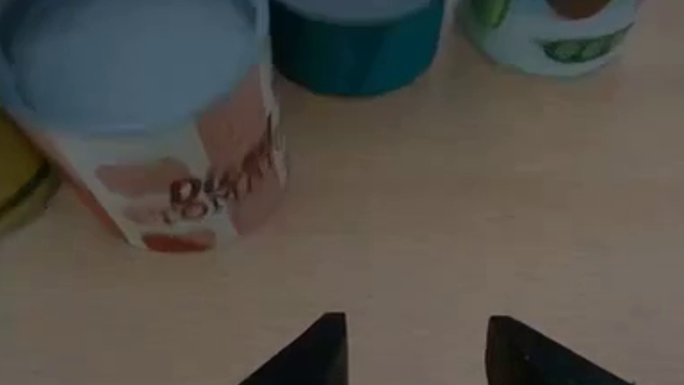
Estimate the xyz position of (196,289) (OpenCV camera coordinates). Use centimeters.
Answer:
(-4.1, 2.8, 16.6)

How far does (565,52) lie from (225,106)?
124 millimetres

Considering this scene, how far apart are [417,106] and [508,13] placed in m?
0.04

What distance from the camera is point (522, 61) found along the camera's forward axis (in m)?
0.20

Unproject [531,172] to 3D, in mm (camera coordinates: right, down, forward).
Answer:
(62, -7, 186)

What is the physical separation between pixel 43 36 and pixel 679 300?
0.605ft

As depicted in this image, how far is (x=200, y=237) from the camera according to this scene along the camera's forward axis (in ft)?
0.55

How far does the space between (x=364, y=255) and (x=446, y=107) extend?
0.208 ft

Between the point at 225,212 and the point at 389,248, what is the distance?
0.05 m

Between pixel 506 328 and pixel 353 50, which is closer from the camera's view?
pixel 506 328

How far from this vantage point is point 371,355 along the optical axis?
0.15 metres

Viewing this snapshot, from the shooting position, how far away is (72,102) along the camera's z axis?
13.6cm

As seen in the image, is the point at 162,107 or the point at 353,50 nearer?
the point at 162,107

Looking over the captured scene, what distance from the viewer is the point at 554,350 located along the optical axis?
85 mm

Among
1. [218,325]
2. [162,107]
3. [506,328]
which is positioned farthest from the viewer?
[218,325]

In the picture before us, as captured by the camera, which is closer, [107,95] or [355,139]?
[107,95]

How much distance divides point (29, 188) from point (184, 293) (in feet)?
0.19

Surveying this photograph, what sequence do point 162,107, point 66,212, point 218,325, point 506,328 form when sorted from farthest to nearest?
1. point 66,212
2. point 218,325
3. point 162,107
4. point 506,328

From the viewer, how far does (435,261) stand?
0.17 meters

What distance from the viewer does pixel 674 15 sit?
0.730 ft

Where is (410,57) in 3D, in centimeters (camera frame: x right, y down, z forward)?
(2.3, -4.3, 19.1)

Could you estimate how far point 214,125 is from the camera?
13.4 cm

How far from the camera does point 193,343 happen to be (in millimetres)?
157
